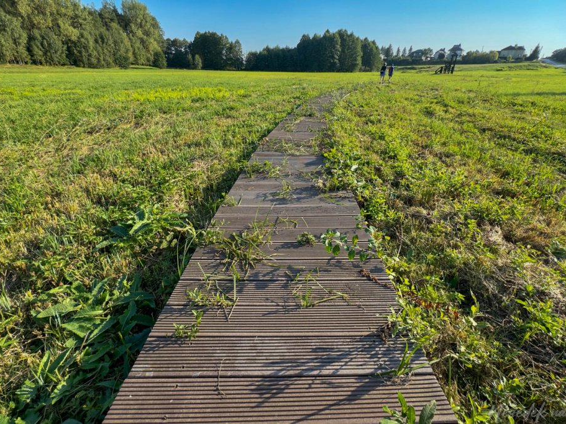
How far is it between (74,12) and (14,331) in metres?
81.4

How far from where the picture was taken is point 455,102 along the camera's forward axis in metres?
11.3

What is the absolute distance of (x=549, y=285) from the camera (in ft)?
6.39

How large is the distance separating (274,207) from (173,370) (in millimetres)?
1831

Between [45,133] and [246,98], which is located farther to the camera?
[246,98]

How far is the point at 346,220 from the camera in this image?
261 centimetres

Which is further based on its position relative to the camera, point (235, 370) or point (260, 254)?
point (260, 254)

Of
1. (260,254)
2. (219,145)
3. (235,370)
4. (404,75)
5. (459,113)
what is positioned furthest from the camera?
(404,75)

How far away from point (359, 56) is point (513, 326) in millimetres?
85125

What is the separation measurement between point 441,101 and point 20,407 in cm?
1454

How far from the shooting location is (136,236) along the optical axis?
2549 mm

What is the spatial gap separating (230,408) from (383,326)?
88cm

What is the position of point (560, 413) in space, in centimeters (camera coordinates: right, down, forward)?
(138, 100, 128)

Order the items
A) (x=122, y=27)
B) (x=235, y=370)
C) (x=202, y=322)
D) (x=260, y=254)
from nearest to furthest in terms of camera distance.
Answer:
(x=235, y=370), (x=202, y=322), (x=260, y=254), (x=122, y=27)

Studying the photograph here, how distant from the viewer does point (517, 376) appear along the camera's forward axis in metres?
1.49

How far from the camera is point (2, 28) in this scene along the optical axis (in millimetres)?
41082

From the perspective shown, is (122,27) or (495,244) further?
(122,27)

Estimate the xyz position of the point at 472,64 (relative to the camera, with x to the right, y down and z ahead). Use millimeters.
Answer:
(47555, -36889, 65335)

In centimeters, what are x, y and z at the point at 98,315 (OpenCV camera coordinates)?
(-121, 68, 179)

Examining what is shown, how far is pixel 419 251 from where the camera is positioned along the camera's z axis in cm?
254

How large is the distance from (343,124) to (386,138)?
1.13 meters

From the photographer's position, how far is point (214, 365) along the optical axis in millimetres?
1295

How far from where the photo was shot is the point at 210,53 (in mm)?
77927
